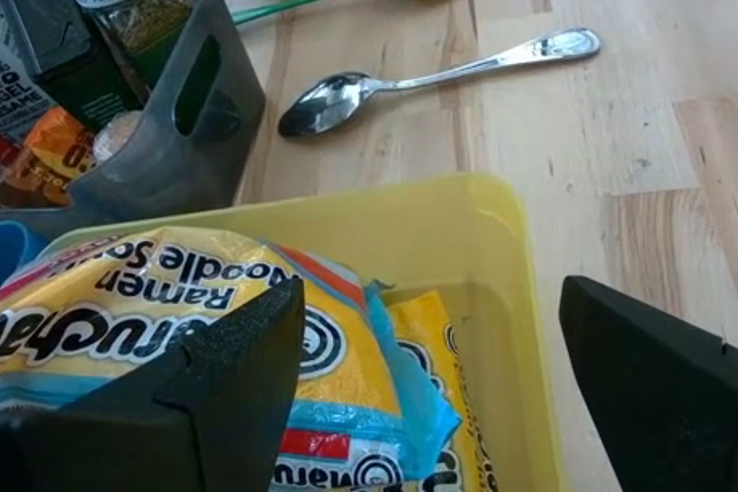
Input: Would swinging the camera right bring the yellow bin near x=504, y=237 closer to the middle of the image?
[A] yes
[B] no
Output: [A] yes
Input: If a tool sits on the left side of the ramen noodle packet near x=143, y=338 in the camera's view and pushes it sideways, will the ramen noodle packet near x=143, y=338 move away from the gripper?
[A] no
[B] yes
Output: [A] no
